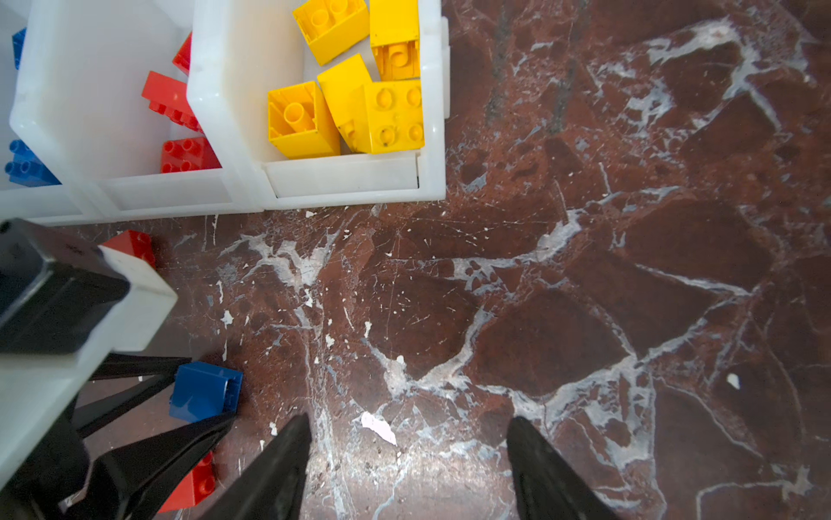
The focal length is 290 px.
Of the red lego at (194, 488) and the yellow lego at (333, 22), the object farther from the gripper's fingertips is the yellow lego.
Horizontal move in the image needed to bring the yellow lego at (333, 22) to the blue lego at (206, 388): left.
In this shot, the vertical image direction of the yellow lego at (333, 22) with respect to the blue lego at (206, 388) is up.
